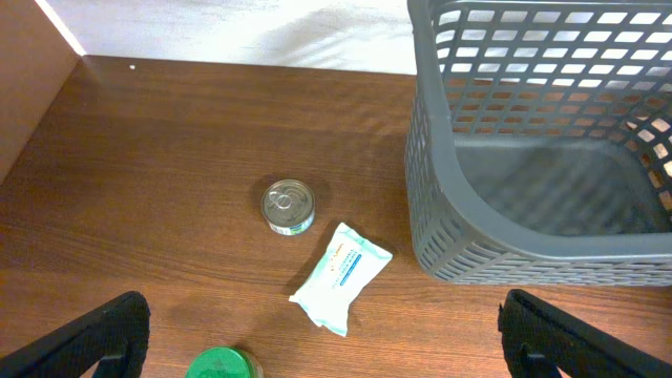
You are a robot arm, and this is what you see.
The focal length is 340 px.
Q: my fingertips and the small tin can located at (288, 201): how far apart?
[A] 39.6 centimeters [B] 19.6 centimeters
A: [A]
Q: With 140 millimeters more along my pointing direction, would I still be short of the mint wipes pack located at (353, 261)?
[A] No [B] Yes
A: [B]
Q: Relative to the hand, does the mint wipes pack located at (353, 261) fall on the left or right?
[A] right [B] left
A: [A]
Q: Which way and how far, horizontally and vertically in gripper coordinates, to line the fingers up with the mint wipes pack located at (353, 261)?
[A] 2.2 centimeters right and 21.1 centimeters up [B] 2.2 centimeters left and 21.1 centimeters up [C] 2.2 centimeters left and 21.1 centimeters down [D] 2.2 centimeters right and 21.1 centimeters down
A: [D]
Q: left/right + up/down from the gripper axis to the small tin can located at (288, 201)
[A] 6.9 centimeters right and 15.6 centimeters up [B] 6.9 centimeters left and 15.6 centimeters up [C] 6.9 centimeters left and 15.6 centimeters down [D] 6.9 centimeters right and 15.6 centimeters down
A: [C]
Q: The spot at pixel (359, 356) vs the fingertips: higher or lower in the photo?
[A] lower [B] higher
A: [A]
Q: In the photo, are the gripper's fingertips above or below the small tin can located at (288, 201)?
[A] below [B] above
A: [A]
